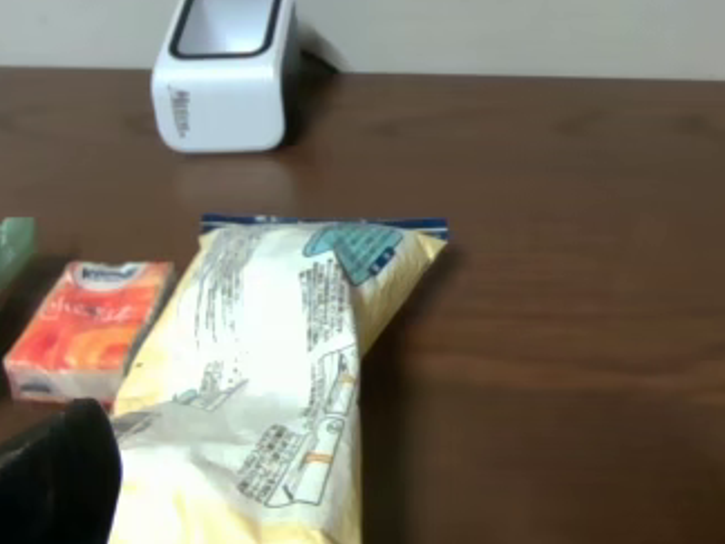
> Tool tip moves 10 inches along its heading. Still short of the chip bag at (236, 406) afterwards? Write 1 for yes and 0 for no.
0
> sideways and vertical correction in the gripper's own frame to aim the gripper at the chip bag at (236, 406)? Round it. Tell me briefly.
You'd move 3 inches left and 4 inches down.
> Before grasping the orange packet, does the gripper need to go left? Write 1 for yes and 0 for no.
1
